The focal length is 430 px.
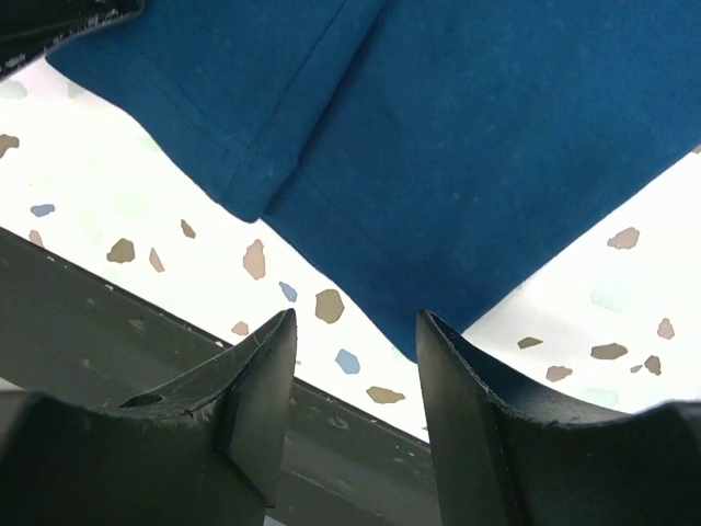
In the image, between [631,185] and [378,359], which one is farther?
[378,359]

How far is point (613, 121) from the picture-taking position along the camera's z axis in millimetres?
141

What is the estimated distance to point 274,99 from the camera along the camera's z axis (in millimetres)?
156

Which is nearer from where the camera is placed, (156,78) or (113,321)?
(156,78)

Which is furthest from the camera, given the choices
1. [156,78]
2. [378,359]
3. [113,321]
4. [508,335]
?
[113,321]

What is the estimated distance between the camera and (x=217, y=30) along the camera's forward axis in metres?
0.153

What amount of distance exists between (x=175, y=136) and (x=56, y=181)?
8.5 centimetres

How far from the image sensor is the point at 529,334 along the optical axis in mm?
186

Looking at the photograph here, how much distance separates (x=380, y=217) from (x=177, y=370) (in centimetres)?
15.3

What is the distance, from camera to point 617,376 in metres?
0.185

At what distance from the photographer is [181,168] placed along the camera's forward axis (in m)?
0.175

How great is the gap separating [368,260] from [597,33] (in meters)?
0.108

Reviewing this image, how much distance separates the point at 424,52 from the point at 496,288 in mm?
93

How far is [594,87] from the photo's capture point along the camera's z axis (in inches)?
5.44

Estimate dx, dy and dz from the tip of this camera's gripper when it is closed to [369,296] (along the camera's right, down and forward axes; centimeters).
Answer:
(0.6, -0.7, 3.5)

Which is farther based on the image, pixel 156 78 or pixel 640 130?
pixel 156 78

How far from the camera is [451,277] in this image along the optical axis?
176 mm

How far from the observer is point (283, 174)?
0.166 meters

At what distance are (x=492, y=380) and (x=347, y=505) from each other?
0.676ft

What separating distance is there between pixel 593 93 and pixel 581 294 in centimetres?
7.7

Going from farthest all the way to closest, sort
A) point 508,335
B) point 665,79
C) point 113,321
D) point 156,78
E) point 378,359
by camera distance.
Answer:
point 113,321, point 378,359, point 508,335, point 156,78, point 665,79

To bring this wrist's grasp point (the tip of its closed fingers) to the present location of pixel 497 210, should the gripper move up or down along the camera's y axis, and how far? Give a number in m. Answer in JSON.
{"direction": "up", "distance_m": 0.040}

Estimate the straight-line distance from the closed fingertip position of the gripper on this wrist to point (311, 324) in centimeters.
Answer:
6.5

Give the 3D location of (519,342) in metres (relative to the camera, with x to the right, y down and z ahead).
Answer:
(0.071, 0.032, 0.189)

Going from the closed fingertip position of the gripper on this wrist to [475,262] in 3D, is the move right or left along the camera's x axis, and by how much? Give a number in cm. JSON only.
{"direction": "right", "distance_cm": 4.8}

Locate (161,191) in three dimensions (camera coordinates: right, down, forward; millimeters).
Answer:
(-91, -36, 197)

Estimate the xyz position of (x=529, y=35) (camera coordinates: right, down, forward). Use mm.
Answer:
(54, -75, 136)
